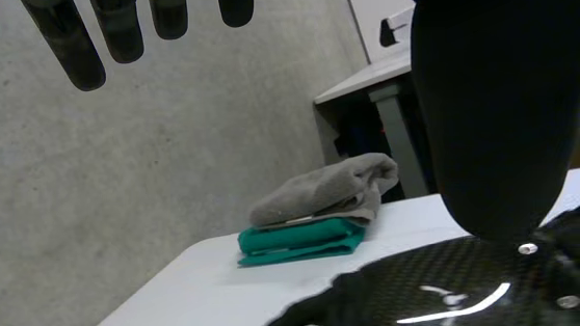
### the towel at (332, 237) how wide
Probably around 52 millimetres.

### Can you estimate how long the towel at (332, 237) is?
205 millimetres.

